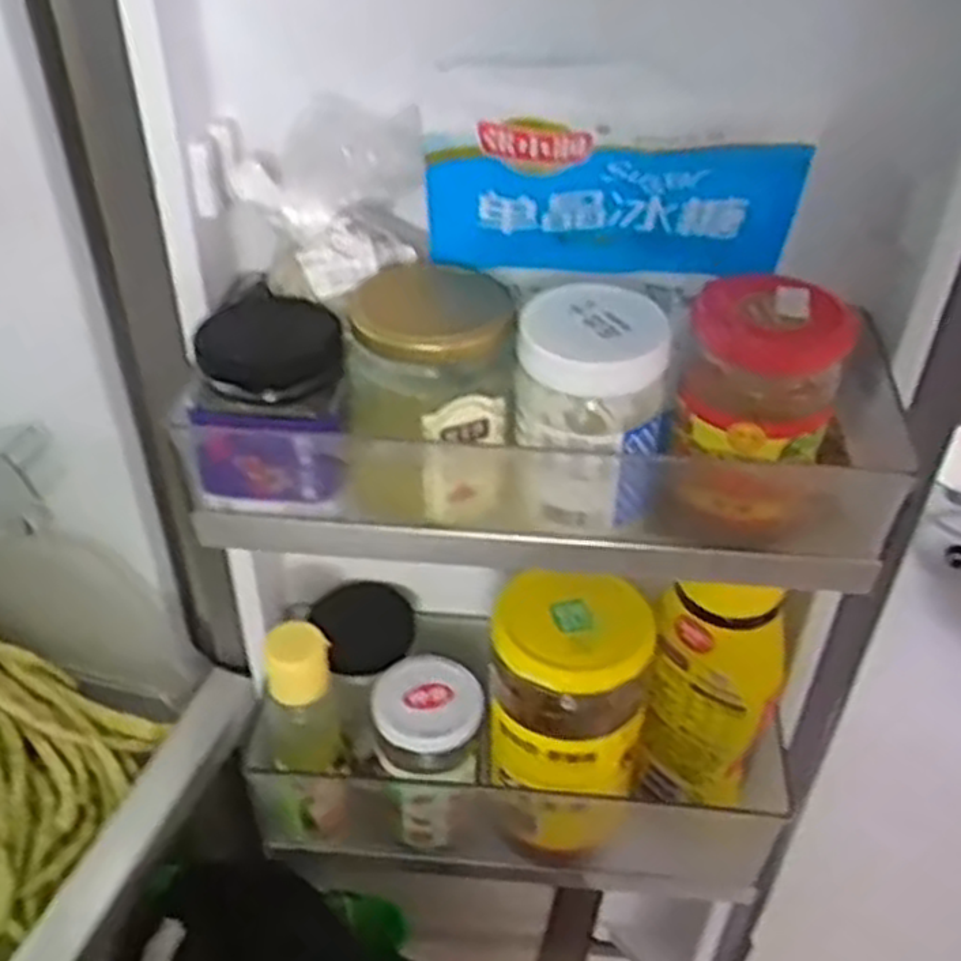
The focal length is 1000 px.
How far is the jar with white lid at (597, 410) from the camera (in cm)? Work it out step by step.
Opposite edges: (601, 282), (576, 529)
Physical size: about 10.0 cm
Size in the image = sqrt((601 - 576)^2 + (529 - 282)^2) = 248 px
Depth = focal length * physical size / size in the image = 1000 * 10.0 / 248 = 40.3 cm
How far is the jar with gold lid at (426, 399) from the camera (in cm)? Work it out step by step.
Opposite edges: (432, 262), (432, 525)
Physical size: about 10.9 cm
Size in the image = 525 - 262 = 263 px
Depth = focal length * physical size / size in the image = 1000 * 10.9 / 263 = 41.4 cm
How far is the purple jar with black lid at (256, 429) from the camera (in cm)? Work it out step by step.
Opposite edges: (262, 283), (262, 508)
Physical size: about 9.4 cm
Size in the image = 508 - 283 = 225 px
Depth = focal length * physical size / size in the image = 1000 * 9.4 / 225 = 41.8 cm
